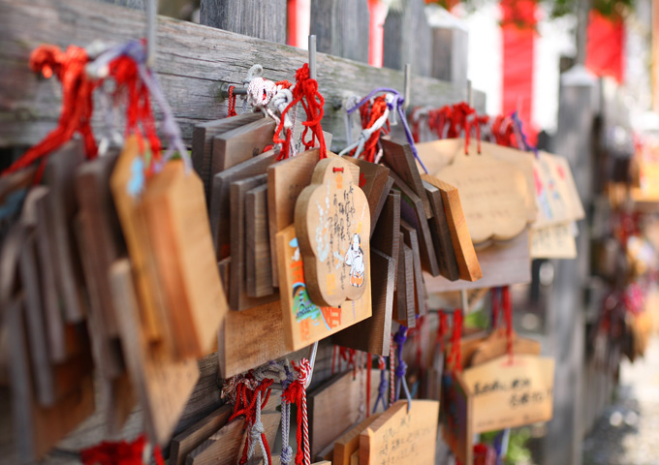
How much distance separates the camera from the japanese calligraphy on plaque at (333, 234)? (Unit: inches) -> 21.0 inches.
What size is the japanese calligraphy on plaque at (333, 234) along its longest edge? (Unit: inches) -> 3.3 inches.
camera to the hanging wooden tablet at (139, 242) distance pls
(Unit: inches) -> 17.0 inches.
